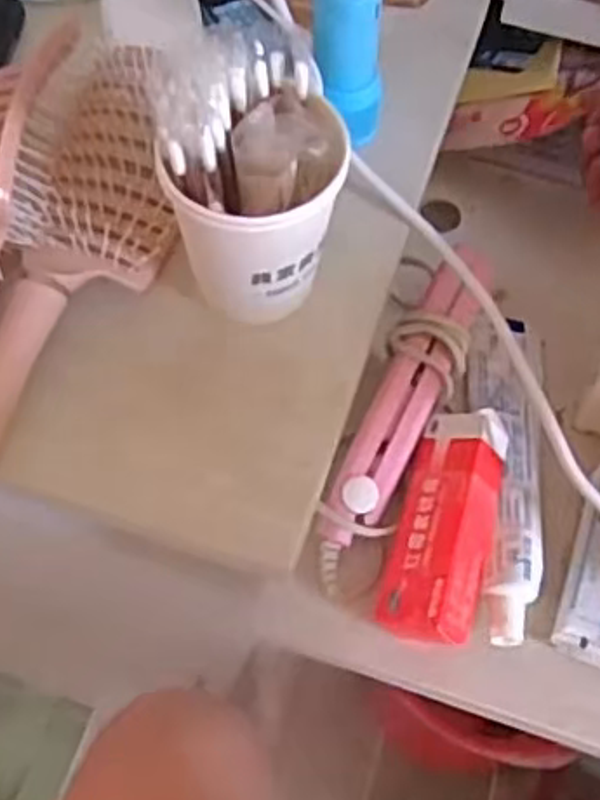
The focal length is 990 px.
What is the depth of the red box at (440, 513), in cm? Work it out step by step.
Edges: (476, 411), (418, 641)
Physical span: about 11.2 cm
Span in pixels = sqrt((476 - 418)^2 + (641 - 411)^2) = 237 px
Distance = focal length * physical span / span in pixels = 990 * 11.2 / 237 = 46.8 cm
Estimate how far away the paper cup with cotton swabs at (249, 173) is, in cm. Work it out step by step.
Edges: (201, 29), (300, 307)
Physical span: about 12.0 cm
Span in pixels = sqrt((300 - 201)^2 + (307 - 29)^2) = 295 px
Distance = focal length * physical span / span in pixels = 990 * 12.0 / 295 = 40.3 cm
